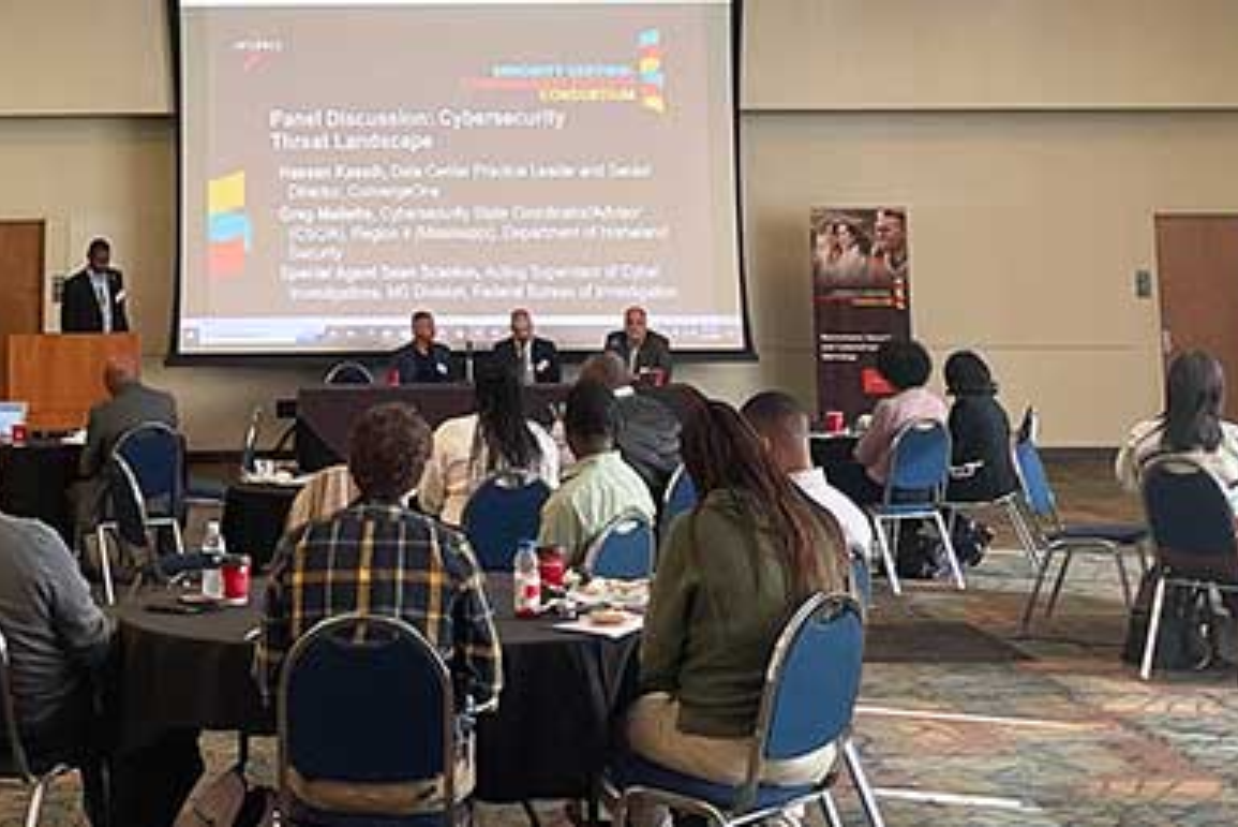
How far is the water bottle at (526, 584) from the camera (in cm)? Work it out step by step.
Opposite edges: (527, 543), (527, 616)
Physical size ≈ 16.0 cm
Apparent size = 616 − 543 = 73 px
Focal length ≈ 1390 px
Distance from the camera = focal length × physical size / apparent size = 1390 × 16.0 / 73 = 304.7 cm
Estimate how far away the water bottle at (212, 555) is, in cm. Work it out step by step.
Opposite edges: (214, 520), (212, 600)
Physical size ≈ 18.3 cm
Apparent size = √((214 − 212)² + (600 − 520)²) = 80 px
Distance from the camera = focal length × physical size / apparent size = 1390 × 18.3 / 80 = 318.0 cm
